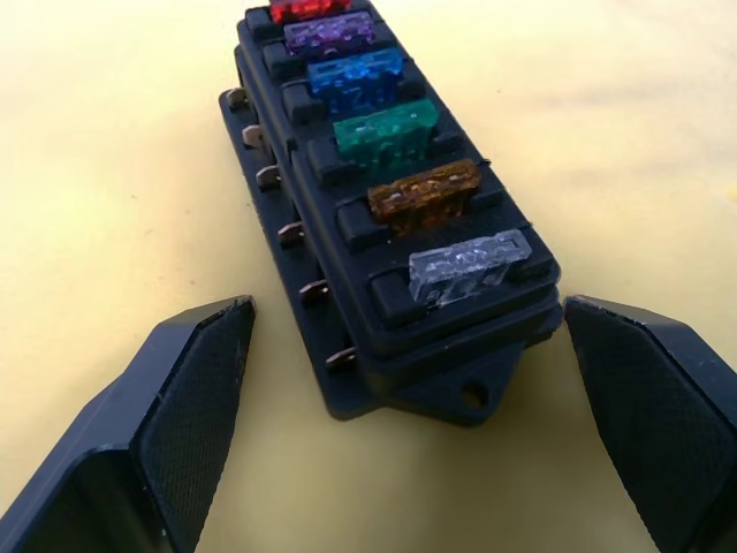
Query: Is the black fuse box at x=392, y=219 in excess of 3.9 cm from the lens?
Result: yes
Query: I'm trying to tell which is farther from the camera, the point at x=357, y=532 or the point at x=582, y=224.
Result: The point at x=582, y=224 is more distant.
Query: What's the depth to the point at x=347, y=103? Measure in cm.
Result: Roughly 10.1 cm from the viewpoint.
